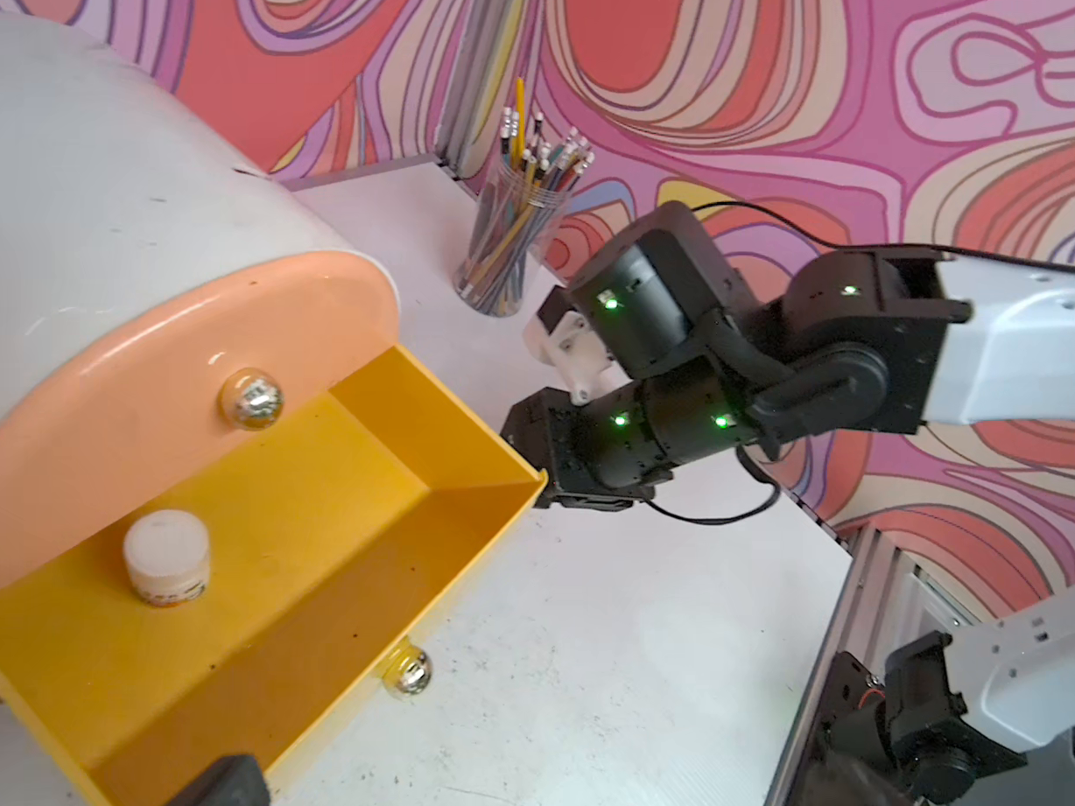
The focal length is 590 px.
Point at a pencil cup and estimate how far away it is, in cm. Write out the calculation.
Position in the image: (519, 207)
Opposite edges: (485, 314), (529, 178)
Size in the image = sqrt((529 - 485)^2 + (314 - 178)^2) = 143 px
Real size ≈ 14.5 cm
Depth = focal length * real size / size in the image = 590 * 14.5 / 143 = 59.8 cm
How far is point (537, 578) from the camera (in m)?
0.489
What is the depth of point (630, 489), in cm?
38.9
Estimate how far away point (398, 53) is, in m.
0.677
